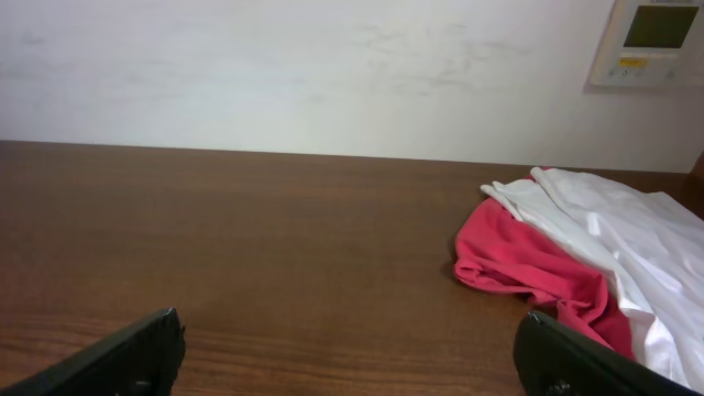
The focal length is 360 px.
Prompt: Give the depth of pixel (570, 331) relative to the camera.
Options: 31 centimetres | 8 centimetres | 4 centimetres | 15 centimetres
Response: 8 centimetres

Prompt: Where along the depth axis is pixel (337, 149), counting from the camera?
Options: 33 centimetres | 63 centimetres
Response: 63 centimetres

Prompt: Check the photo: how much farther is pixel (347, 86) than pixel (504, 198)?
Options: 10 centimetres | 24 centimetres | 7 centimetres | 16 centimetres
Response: 10 centimetres

